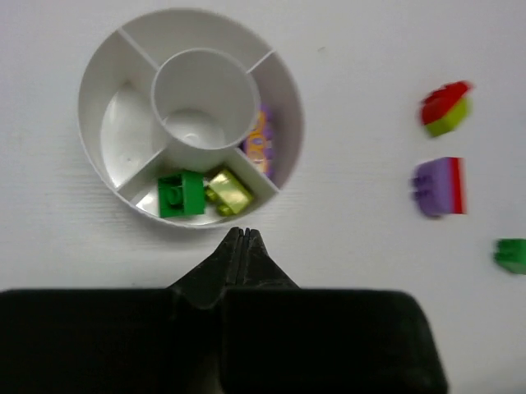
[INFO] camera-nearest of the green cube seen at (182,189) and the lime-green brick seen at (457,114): The green cube
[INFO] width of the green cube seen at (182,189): 36 mm
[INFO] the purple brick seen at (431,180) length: 62 mm
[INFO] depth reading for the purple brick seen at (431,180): 350 mm
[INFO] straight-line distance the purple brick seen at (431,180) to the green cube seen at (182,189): 272 mm
